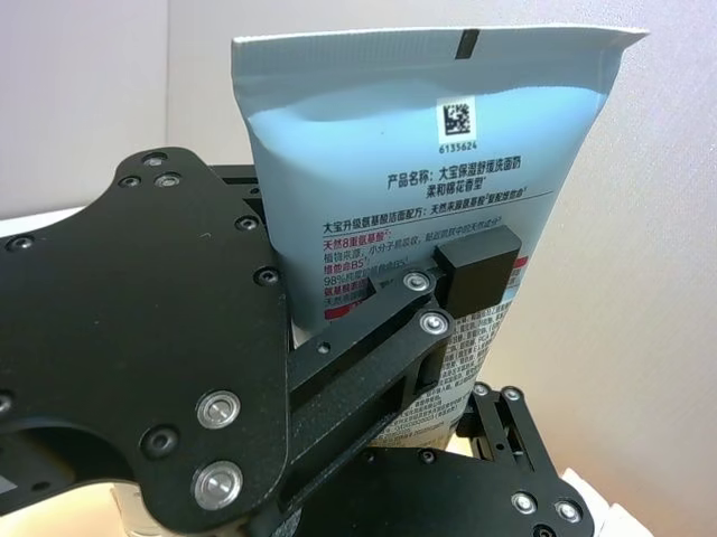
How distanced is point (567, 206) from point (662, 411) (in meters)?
0.16

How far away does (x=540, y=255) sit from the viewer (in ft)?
1.07

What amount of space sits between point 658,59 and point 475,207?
0.24 m

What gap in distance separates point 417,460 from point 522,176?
7.8 cm

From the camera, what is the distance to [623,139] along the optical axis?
10.67 inches

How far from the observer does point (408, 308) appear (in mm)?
86

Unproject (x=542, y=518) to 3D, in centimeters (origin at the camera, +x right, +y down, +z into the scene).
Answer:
(4.3, 5.9, 10.3)

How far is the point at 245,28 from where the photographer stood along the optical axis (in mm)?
465

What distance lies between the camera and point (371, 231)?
0.279 ft

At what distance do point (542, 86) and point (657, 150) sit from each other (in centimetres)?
22.9

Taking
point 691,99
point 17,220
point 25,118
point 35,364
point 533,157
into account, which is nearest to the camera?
point 35,364

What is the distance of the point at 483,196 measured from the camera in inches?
3.55

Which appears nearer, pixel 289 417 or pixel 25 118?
pixel 289 417

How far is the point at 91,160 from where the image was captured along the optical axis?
573mm

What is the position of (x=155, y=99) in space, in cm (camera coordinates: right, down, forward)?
(-27.7, -23.0, 59.0)

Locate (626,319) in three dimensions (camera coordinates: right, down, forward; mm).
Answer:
(182, 35, 299)

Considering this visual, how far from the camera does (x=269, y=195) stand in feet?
0.27

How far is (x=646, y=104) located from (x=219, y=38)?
44.1 centimetres

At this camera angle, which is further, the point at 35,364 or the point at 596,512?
the point at 596,512

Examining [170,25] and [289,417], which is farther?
[170,25]

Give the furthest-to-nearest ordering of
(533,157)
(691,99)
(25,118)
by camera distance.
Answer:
1. (25,118)
2. (691,99)
3. (533,157)

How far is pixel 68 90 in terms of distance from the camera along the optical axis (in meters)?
0.51

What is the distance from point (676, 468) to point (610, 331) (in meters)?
0.10
